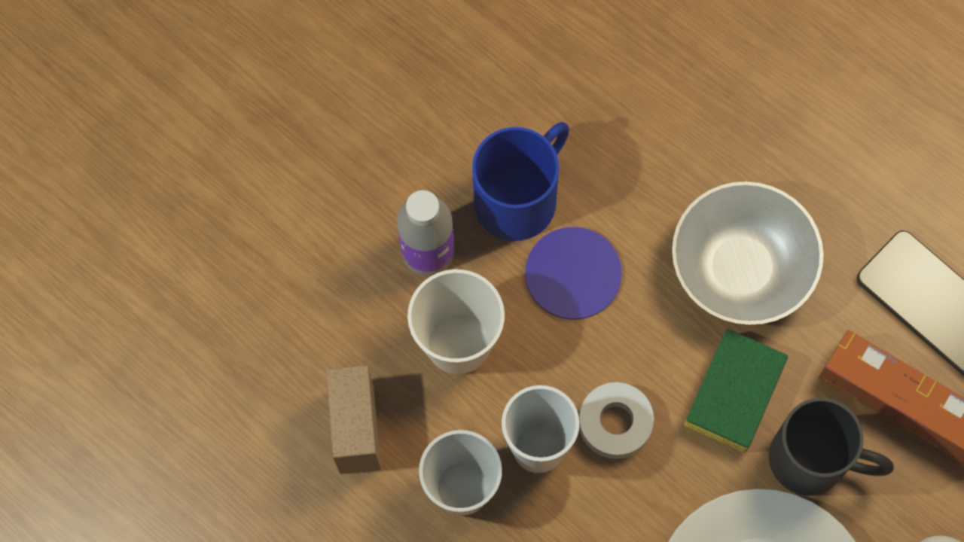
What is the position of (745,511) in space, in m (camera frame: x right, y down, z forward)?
(0.246, 0.224, 1.690)

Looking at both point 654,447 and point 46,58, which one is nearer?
point 654,447

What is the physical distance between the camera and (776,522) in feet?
5.546

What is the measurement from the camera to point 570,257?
1.780 metres

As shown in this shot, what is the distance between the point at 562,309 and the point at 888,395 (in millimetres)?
320

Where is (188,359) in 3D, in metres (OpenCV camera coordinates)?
(-0.284, 0.086, 1.757)

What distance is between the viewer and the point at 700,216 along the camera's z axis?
176.9 cm

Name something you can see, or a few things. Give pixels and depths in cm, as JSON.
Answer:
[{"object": "cup", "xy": [456, 319], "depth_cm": 176.2}]

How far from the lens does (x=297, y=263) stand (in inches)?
70.30

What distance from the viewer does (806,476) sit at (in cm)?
163.9

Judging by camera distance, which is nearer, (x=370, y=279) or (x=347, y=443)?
(x=347, y=443)

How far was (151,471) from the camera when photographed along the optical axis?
1723mm

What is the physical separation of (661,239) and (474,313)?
202 millimetres

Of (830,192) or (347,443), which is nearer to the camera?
(347,443)

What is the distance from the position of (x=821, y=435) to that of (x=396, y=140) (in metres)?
0.510

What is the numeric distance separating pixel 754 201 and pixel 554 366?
0.254 m

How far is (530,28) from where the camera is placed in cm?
186.2

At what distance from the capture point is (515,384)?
1745 millimetres
